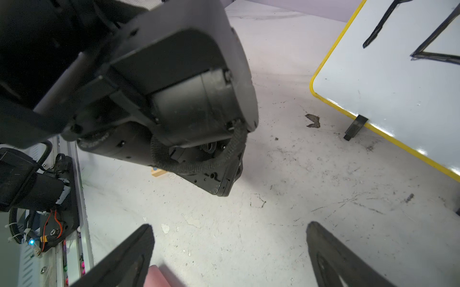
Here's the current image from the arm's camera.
The gap between the jaw tips and the whiteboard at x=403, y=92 is about 29cm.
